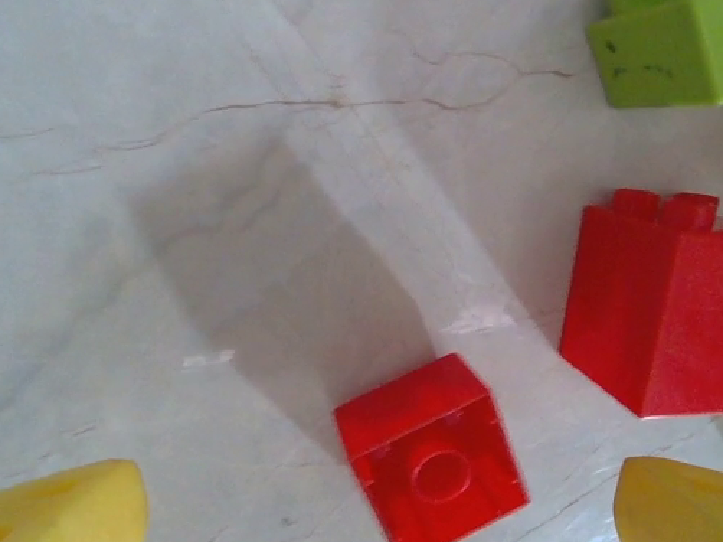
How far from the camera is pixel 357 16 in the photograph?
0.110 meters

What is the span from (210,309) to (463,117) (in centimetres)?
6.7

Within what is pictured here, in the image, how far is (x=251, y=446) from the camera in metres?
0.130

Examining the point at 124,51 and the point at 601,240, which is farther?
the point at 601,240

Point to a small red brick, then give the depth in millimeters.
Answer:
[428, 456], 114 millimeters

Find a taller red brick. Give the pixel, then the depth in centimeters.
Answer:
(677, 300), 10.6 centimeters

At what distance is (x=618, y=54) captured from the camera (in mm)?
113

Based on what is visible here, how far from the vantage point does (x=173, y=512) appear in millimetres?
131

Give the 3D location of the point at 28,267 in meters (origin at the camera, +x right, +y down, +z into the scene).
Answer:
(-0.065, -0.001, 0.110)

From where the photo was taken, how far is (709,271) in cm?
10.5

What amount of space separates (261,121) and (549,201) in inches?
2.61

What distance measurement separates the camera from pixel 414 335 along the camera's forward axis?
131mm

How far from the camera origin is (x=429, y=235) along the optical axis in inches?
4.93

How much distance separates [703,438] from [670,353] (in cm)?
6.9

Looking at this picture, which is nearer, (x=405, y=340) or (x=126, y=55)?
(x=126, y=55)

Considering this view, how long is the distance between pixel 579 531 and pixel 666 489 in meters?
0.094

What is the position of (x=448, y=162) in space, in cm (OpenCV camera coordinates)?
(1.9, -2.3, 12.1)

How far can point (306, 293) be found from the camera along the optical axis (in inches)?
4.84
